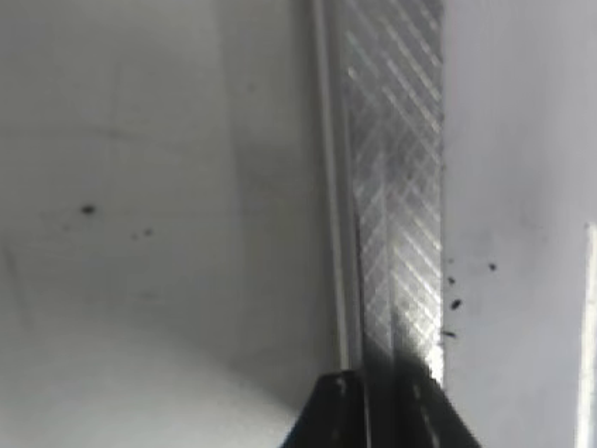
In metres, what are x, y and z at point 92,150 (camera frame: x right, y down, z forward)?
(-0.029, -0.011, 0.103)

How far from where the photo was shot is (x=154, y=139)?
0.10 metres

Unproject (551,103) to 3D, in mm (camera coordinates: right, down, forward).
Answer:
(42, -20, 112)

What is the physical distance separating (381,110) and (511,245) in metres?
0.04

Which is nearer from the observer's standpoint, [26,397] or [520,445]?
[26,397]

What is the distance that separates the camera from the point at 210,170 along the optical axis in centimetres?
10.8

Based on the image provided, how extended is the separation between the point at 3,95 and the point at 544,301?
0.308 ft

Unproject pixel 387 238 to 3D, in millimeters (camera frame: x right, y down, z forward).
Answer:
(14, 2, 108)

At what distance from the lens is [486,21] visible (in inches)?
4.18

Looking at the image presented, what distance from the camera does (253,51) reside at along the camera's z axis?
0.340ft

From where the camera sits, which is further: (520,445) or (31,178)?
(520,445)

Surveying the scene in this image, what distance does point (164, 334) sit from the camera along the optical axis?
11.4 centimetres

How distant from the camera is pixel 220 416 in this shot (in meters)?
0.12

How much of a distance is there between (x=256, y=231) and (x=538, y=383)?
63 mm

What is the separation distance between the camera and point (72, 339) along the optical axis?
0.366 ft

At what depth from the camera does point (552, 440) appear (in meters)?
0.14

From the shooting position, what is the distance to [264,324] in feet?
0.38

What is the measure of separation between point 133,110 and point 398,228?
0.04 meters

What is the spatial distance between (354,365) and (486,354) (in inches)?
1.04

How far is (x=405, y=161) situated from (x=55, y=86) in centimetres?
5.1
